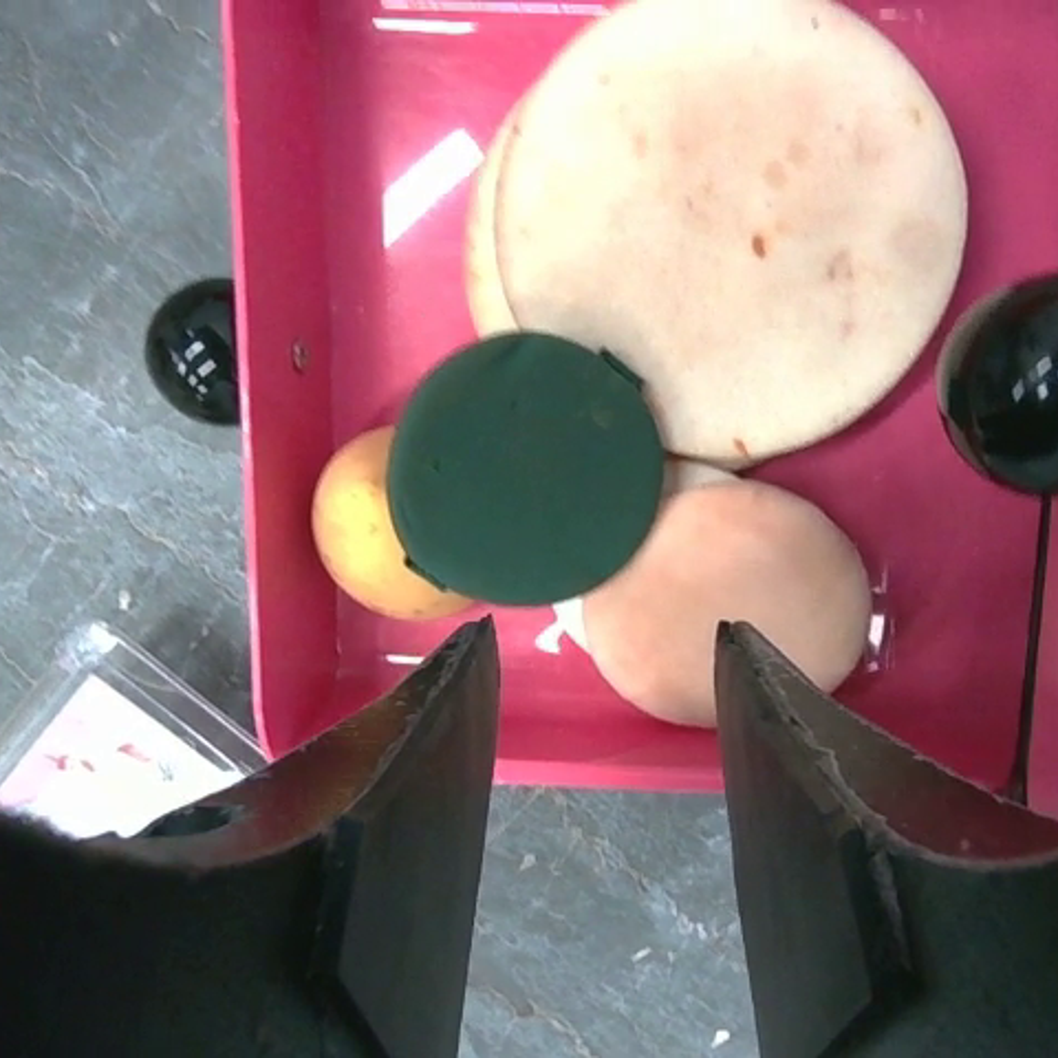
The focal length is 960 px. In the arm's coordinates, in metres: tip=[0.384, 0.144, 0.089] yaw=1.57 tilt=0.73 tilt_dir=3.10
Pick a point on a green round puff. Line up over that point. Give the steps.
Green round puff: pixel (525, 463)
Going straight down, the gripper lands at: (600, 586)
Error right in the picture ≈ -0.014 m
Error up in the picture ≈ 0.025 m
Picture right, in the arm's axes = (cos(yaw), sin(yaw)) = (cos(1.57), sin(1.57)) = (0.001, 1.000)
Picture up, in the arm's axes = (-sin(yaw), cos(yaw)) = (-1.000, 0.001)
Move = error right · picture right + error up · picture up = -0.014 · (0.001, 1.000) + 0.025 · (-1.000, 0.001) = (-0.025, -0.014) m
Target = tip + move = (0.384, 0.144) + (-0.025, -0.014) = (0.359, 0.130) m
Distance to move = √((-0.025)² + (-0.014)²) = 0.029 m
Lined up to begin with (within 0.02 m)? 0.029 ≥ 0.02, so no
